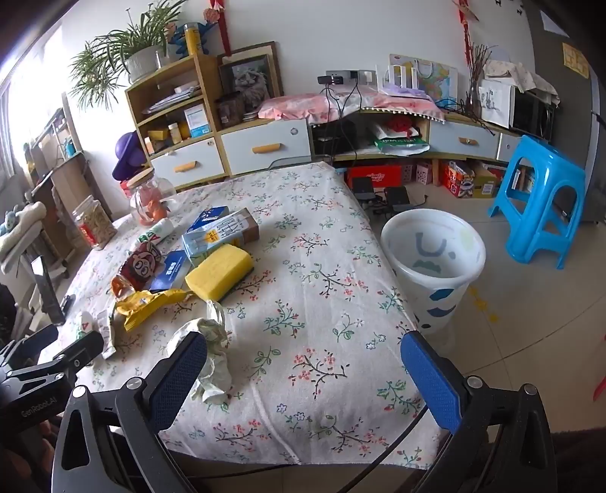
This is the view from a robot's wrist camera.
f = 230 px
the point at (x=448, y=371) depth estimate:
69 mm
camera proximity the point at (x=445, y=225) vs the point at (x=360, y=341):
The point at (x=360, y=341)
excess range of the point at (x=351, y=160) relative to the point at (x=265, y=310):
740 mm
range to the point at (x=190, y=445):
180 mm
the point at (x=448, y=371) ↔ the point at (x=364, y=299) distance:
199 mm
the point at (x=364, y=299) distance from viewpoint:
267 mm
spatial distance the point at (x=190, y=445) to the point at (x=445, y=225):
538 mm
